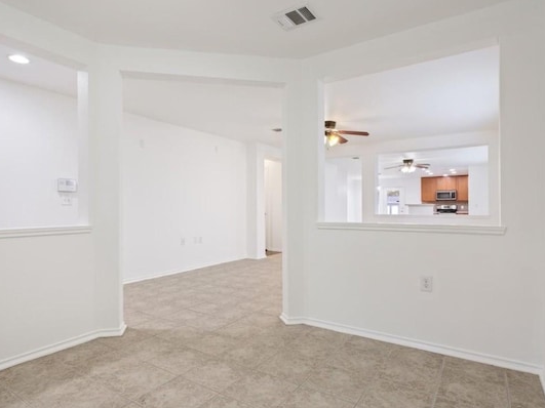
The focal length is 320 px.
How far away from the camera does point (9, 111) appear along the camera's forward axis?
3.36 meters

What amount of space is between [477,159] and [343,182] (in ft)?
12.8

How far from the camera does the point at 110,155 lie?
2.70 meters

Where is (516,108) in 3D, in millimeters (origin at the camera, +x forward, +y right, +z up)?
(2252, 1632, 646)

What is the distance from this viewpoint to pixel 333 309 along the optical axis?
296cm

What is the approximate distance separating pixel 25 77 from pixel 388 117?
197 inches

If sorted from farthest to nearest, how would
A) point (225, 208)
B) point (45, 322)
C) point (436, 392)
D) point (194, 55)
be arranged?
point (225, 208), point (194, 55), point (45, 322), point (436, 392)

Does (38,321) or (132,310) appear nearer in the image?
(38,321)

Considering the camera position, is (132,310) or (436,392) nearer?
(436,392)

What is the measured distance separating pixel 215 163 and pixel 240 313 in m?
3.59

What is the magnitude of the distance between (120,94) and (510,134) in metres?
3.03

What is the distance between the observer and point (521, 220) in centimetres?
224

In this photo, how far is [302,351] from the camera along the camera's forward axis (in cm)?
247

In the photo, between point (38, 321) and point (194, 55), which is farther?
point (194, 55)

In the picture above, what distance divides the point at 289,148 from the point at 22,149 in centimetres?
305

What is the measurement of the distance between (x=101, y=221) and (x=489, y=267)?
3.02 m

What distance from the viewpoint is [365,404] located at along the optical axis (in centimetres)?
182

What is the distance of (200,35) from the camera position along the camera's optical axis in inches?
104

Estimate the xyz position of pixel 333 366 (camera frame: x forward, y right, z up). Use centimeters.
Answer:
(224, 41, -112)

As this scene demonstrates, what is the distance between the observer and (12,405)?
1689 millimetres

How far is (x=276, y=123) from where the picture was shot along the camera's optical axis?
5359 millimetres

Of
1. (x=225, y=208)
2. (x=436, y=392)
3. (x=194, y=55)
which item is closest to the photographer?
(x=436, y=392)

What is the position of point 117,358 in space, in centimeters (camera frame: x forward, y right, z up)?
(226, -113, -112)
